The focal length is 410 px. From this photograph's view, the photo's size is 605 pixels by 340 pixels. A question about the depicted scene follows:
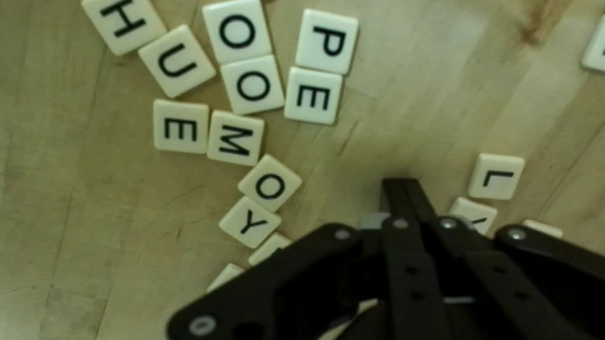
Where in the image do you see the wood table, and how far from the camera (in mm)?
[439, 84], 151 mm

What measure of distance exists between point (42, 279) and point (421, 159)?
0.552ft

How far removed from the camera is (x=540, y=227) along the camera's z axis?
181 mm

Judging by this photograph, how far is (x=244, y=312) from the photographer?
0.091 m

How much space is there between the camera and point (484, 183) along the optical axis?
16.9cm

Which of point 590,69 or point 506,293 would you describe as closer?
point 506,293

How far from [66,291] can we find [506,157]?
19.6cm

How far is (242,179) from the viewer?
163mm

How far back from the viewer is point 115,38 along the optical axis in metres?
0.136

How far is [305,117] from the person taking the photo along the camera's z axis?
15.1cm

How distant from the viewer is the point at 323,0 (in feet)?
0.449

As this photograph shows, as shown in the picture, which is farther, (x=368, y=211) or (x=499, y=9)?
(x=368, y=211)

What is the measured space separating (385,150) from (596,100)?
8.4cm

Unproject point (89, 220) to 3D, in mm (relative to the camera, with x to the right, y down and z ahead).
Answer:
(-86, 20, 172)

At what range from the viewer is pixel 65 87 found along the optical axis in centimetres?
14.7

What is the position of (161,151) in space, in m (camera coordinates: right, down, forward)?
(-0.053, -0.007, 0.159)

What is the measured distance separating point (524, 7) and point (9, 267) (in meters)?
0.226
